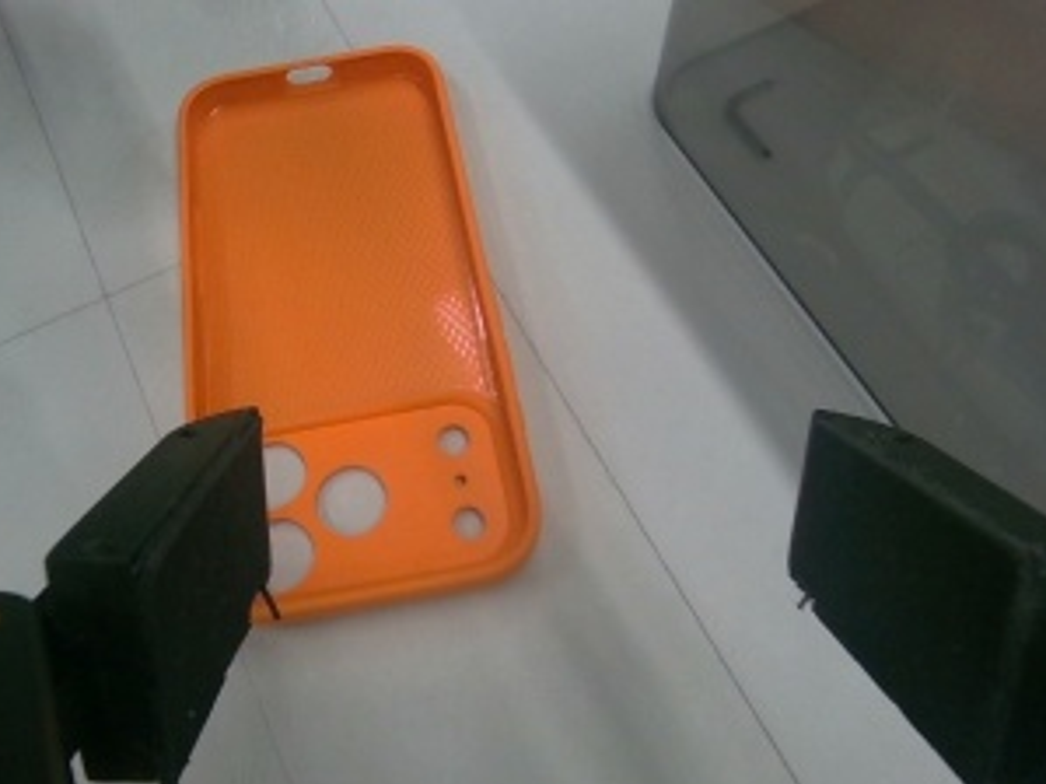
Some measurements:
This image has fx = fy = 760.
What would you say the width of the orange phone case located at (341, 306) is, in cm?
7.6
Compute the depth of the orange phone case located at (341, 306) in camera coordinates. Give it in cm.
19.5
